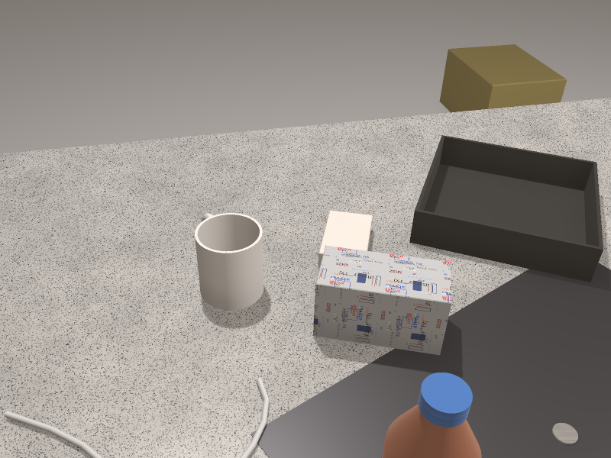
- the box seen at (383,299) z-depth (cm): 59.8
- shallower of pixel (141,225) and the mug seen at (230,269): mug seen at (230,269)
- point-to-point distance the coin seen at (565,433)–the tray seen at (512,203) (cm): 37.6
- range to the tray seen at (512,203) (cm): 85.4
